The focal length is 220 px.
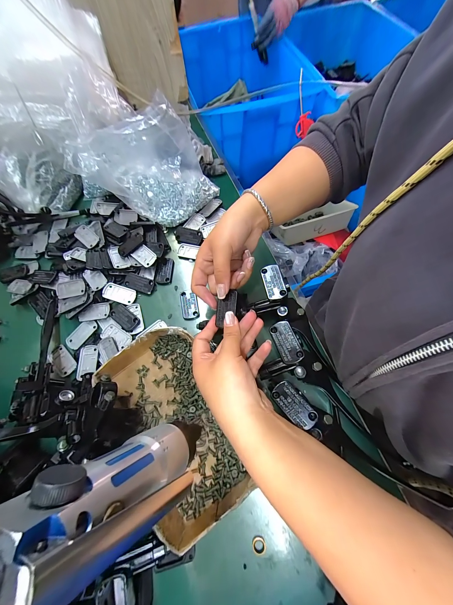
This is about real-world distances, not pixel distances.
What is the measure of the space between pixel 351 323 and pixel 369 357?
41 millimetres

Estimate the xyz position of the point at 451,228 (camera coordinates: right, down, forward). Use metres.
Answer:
(0.151, -0.049, 0.147)

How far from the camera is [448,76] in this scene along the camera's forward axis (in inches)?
6.46

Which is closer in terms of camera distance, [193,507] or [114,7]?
[193,507]

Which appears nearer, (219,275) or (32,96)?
(219,275)

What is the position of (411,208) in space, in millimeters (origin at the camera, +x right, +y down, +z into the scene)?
(150, -76, 178)

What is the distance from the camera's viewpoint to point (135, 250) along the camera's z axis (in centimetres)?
38.0

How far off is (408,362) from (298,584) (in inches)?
11.25

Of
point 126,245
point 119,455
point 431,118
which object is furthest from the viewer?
point 126,245

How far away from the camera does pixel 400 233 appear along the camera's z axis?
178mm

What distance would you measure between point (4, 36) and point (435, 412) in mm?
683

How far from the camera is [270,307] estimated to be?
1.025 ft

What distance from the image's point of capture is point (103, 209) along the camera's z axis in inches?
16.65

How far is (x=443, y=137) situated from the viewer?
172 mm

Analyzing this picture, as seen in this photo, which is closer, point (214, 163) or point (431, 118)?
point (431, 118)

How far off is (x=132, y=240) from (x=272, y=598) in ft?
1.651

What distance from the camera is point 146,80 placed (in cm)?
52.0

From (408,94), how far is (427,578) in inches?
13.87

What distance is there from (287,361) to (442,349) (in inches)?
5.60

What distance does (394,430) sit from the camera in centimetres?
20.3

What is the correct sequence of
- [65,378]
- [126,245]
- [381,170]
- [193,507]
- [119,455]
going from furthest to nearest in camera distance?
1. [126,245]
2. [65,378]
3. [193,507]
4. [381,170]
5. [119,455]

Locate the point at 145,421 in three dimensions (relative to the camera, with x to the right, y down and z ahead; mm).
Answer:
(-112, 164, 301)

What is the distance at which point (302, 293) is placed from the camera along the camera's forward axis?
0.514m
